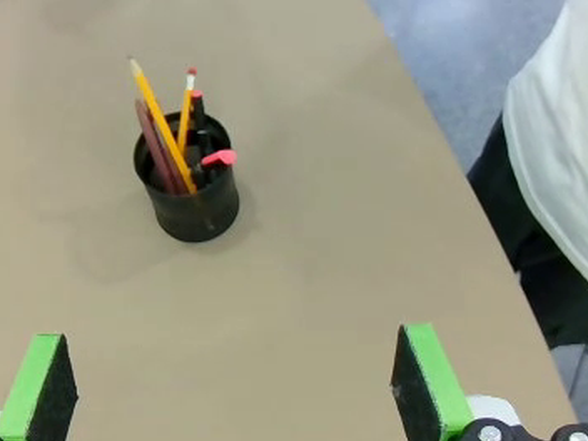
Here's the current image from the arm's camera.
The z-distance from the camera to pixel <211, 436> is 49.0 cm.
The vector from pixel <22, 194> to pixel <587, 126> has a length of 57.8 cm.
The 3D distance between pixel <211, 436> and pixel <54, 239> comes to 24.4 cm.
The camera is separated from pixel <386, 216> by 57.6 cm.
